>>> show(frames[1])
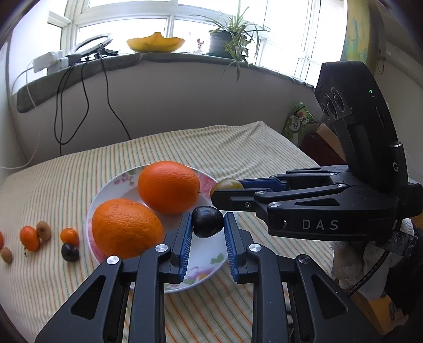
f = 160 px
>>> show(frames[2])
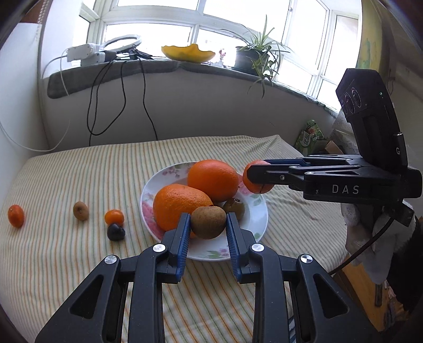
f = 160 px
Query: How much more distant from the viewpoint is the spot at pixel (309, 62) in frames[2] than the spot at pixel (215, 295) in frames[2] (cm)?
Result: 111.5 cm
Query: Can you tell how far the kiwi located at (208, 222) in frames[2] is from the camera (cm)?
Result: 10.5 cm
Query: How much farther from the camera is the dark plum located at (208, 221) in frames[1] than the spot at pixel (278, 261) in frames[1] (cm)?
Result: 3.9 cm
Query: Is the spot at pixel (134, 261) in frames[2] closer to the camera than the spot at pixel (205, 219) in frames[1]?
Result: yes
